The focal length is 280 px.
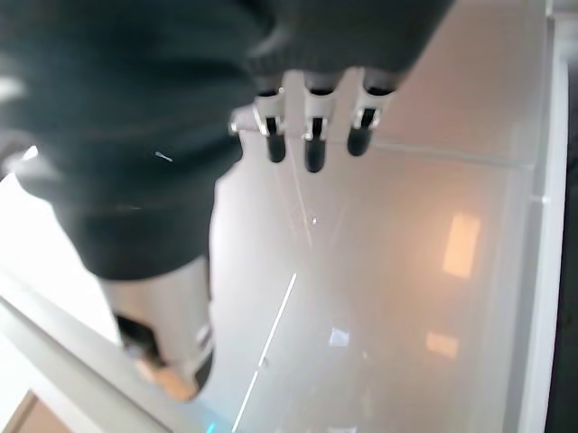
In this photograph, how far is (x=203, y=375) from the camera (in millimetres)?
112

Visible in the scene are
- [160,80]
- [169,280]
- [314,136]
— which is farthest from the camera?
[314,136]

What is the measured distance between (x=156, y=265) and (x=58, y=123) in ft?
0.128

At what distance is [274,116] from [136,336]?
0.128 metres

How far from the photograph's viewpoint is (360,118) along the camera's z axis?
0.160 meters

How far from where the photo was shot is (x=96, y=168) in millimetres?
60

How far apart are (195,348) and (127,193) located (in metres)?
0.062

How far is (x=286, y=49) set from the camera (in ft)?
0.222

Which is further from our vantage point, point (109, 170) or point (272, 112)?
point (272, 112)

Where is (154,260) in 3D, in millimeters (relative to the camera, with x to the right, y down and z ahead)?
(-32, 8, 76)

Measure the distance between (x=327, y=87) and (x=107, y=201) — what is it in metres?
0.118

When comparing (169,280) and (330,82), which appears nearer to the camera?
(169,280)

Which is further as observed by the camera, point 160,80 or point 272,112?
point 272,112

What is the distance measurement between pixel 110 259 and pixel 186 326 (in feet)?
0.109

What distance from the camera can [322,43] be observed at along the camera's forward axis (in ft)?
0.224

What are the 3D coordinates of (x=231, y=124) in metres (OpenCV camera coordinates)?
(-0.011, -0.027, 0.072)

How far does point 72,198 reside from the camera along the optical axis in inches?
2.46

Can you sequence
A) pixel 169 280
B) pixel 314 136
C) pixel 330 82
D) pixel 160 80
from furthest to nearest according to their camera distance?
pixel 314 136 > pixel 330 82 > pixel 169 280 > pixel 160 80

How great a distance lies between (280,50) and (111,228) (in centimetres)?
5.8

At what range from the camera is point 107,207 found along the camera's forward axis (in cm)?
6.4

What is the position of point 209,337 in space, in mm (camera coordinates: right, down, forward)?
(-25, 40, 106)

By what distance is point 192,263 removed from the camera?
84mm

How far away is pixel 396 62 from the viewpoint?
7.7cm
